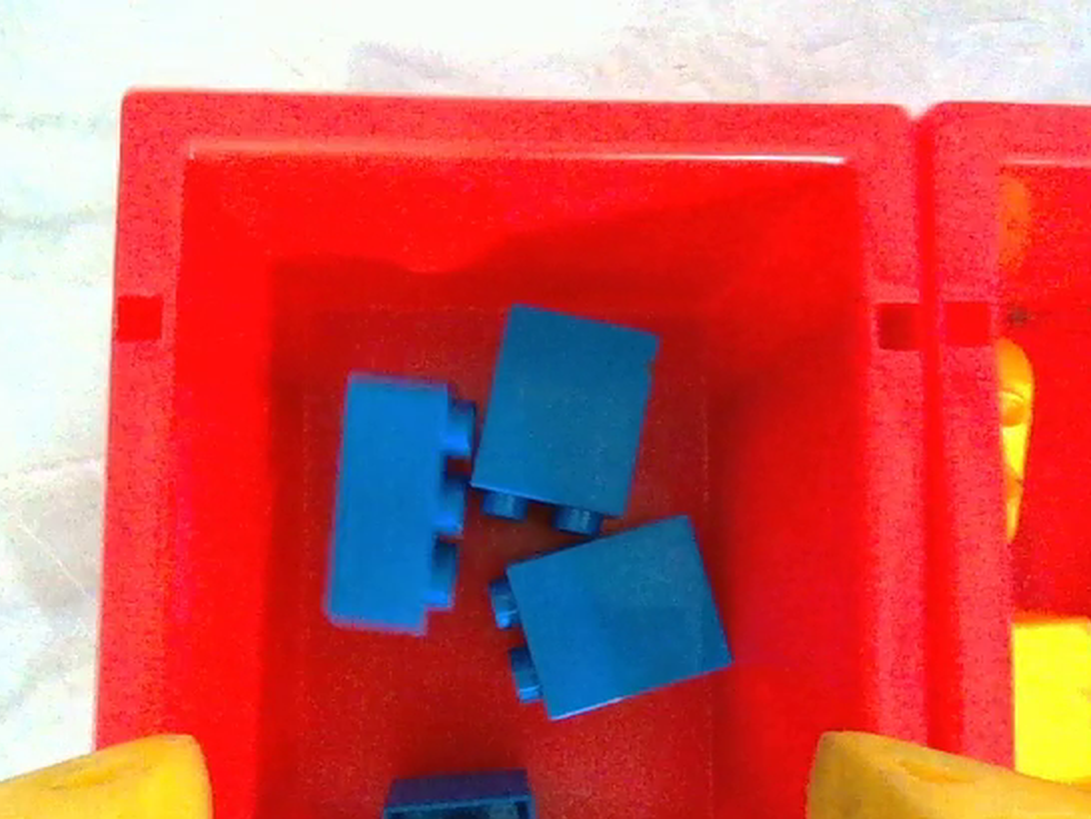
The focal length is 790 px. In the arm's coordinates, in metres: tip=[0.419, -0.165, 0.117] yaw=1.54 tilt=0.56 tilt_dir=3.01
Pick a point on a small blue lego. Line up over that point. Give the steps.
Small blue lego: pixel (616, 614)
Where the gripper would land: (478, 671)
Error right in the picture: about 0.026 m
Error up in the picture: about 0.016 m
Picture right, in the arm's axes = (cos(yaw), sin(yaw)) = (cos(1.54), sin(1.54)) = (0.031, 1.000)
Picture up, in the arm's axes = (-sin(yaw), cos(yaw)) = (-1.000, 0.031)
Move = error right * picture right + error up * picture up = 0.026 * (0.031, 1.000) + 0.016 * (-1.000, 0.031) = (-0.015, 0.026) m
Goal = tip + move = (0.419, -0.165) + (-0.015, 0.026) = (0.404, -0.139) m
Length of the move = sqrt((-0.015)^2 + 0.026^2) = 0.030 m
Lined up already (within 0.02 m)? 0.030 >= 0.02, so no
